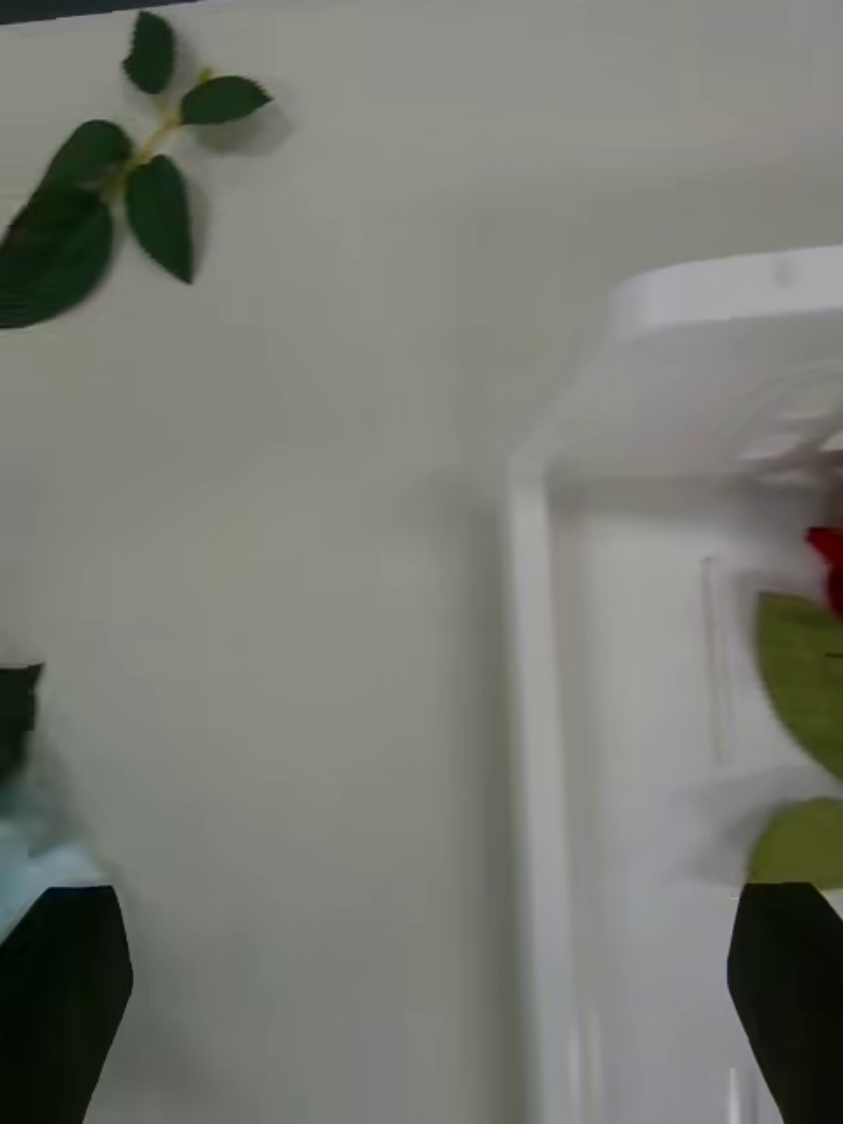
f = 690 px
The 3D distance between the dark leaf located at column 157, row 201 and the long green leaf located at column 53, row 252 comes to 54 millimetres.
